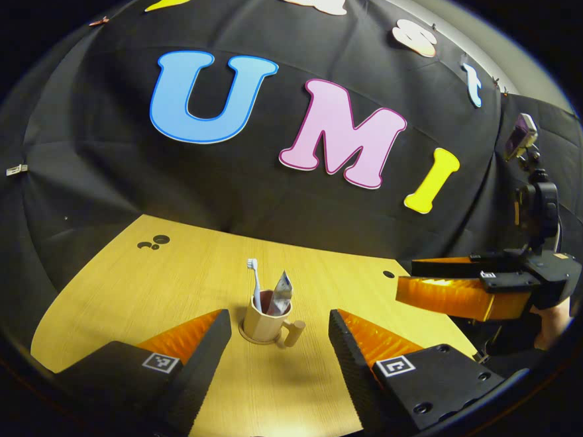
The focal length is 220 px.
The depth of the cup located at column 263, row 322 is 32.0 cm.
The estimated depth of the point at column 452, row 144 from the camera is 61.6 cm.
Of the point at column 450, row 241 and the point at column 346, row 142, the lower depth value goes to the point at column 346, row 142.
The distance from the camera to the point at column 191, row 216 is 66.8 cm.
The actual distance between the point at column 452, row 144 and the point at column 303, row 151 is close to 61.6 cm.
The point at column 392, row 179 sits 67.3 cm from the camera.
